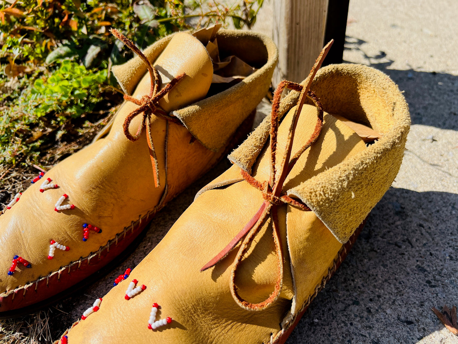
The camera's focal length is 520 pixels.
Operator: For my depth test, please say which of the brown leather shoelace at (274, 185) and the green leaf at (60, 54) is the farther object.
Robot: It would be the green leaf.
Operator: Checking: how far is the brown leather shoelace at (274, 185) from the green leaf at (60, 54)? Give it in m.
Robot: They're about 0.307 m apart.
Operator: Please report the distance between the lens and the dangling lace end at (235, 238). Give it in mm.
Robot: Roughly 305 mm.
